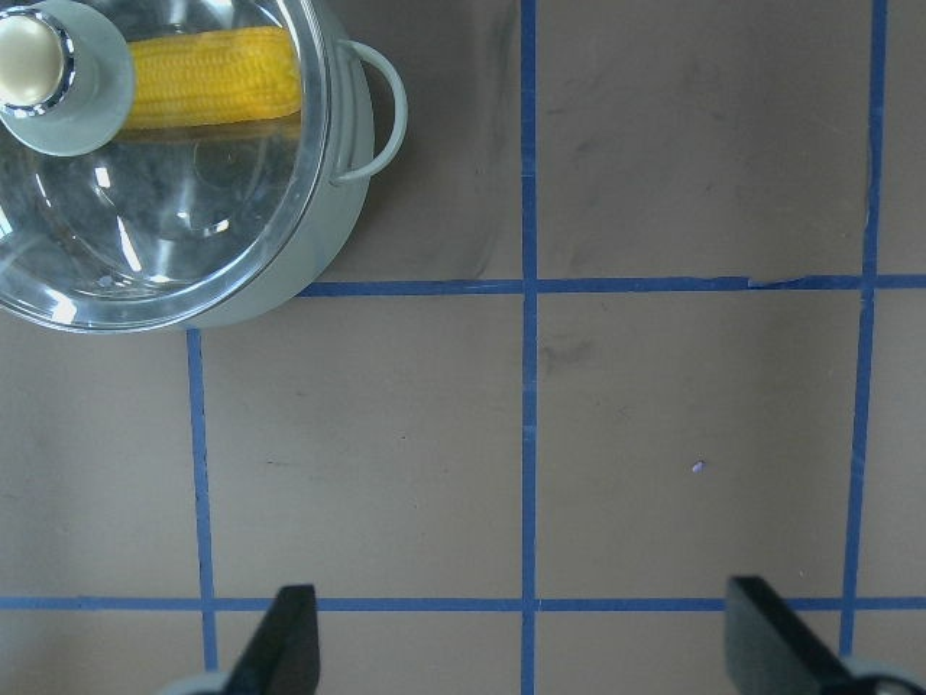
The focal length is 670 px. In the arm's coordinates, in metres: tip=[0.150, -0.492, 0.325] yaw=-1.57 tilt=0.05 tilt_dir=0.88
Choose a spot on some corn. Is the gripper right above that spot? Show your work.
Corn: at (236, 76)
Going straight down, the gripper lands at: (501, 399)
Gap right in the picture ≈ -0.145 m
Gap up in the picture ≈ 0.198 m
Picture right, in the arm's axes = (cos(yaw), sin(yaw)) = (cos(-1.57), sin(-1.57)) = (0.001, -1.000)
Picture up, in the arm's axes = (-sin(yaw), cos(yaw)) = (1.000, 0.001)
Move = gap right × picture right + gap up × picture up = -0.145 × (0.001, -1.000) + 0.198 × (1.000, 0.001) = (0.198, 0.145) m
Goal = tip + move = (0.150, -0.492) + (0.198, 0.145) = (0.348, -0.347) m
Length of the move = √(0.198² + 0.145²) = 0.245 m
Lined up (within 0.02 m)? 0.245 ≥ 0.02, so no
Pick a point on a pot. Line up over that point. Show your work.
Pot: at (178, 225)
Going straight down, the gripper lands at: (501, 399)
Gap right in the picture ≈ -0.207 m
Gap up in the picture ≈ 0.124 m
Picture right, in the arm's axes = (cos(yaw), sin(yaw)) = (cos(-1.57), sin(-1.57)) = (0.001, -1.000)
Picture up, in the arm's axes = (-sin(yaw), cos(yaw)) = (1.000, 0.001)
Move = gap right × picture right + gap up × picture up = -0.207 × (0.001, -1.000) + 0.124 × (1.000, 0.001) = (0.124, 0.207) m
Goal = tip + move = (0.150, -0.492) + (0.124, 0.207) = (0.274, -0.285) m
Length of the move = √(0.124² + 0.207²) = 0.241 m
Already lined up (within 0.02 m)? 0.241 ≥ 0.02, so no
